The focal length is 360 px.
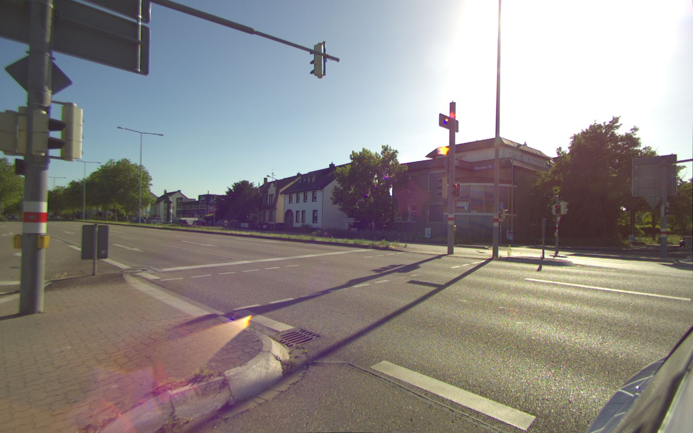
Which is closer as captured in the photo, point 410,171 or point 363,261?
point 363,261

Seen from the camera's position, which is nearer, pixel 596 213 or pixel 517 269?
pixel 517 269

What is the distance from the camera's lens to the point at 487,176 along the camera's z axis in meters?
42.0

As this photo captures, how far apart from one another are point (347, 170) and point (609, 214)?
2969 centimetres

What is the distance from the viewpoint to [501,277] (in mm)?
8795

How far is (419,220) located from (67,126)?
42.3m

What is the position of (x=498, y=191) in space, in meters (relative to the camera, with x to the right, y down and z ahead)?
(17.42, -2.27, 39.78)

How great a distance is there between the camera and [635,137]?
36.0 meters

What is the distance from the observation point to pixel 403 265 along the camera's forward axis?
425 inches

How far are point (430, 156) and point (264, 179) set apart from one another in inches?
1549

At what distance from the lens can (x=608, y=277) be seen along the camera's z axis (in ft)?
29.5

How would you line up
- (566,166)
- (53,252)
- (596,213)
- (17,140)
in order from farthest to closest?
(566,166) → (596,213) → (53,252) → (17,140)

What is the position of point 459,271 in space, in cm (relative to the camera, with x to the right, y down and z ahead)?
(321, 155, 974)

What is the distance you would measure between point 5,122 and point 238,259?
753 cm

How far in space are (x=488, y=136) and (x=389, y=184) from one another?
16.1m

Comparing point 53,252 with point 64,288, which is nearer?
point 64,288

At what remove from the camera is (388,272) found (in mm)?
9534

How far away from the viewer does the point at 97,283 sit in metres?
7.49

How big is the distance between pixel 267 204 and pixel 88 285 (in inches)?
2516

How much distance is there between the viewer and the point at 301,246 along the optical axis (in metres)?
17.3

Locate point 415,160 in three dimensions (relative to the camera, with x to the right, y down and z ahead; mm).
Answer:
(9680, -6546, 47116)

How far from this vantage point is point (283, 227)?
6262cm

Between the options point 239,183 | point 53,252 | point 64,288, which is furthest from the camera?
point 239,183
